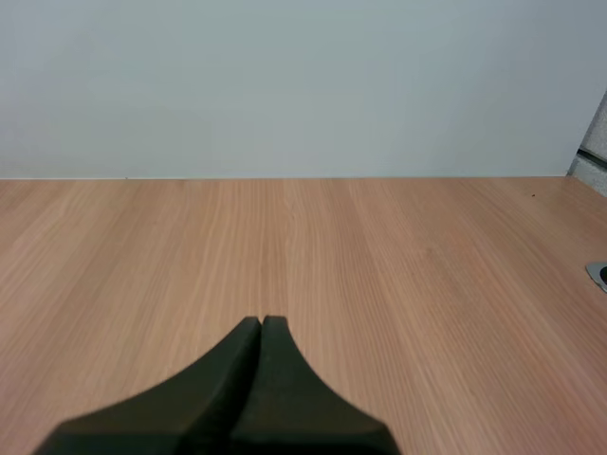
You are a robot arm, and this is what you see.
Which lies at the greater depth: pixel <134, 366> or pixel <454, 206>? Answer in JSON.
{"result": "pixel <454, 206>"}
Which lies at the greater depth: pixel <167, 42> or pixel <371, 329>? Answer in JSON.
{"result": "pixel <167, 42>"}
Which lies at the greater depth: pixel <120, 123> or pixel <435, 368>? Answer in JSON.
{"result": "pixel <120, 123>"}
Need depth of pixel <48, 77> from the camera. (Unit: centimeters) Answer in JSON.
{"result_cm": 40}
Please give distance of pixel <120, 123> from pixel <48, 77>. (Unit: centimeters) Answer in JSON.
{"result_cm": 8}
